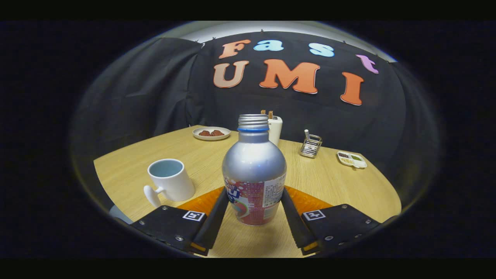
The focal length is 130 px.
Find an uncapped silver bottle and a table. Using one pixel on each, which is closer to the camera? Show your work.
Uncapped silver bottle: pixel (254, 170), depth ≈ 10.3 cm
Table: pixel (329, 182), depth ≈ 32.4 cm
Depths: 10.3 < 32.4
Closer to the camera: uncapped silver bottle
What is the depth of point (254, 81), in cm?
73.3
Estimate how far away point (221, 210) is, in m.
0.10
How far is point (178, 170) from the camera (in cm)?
22.9
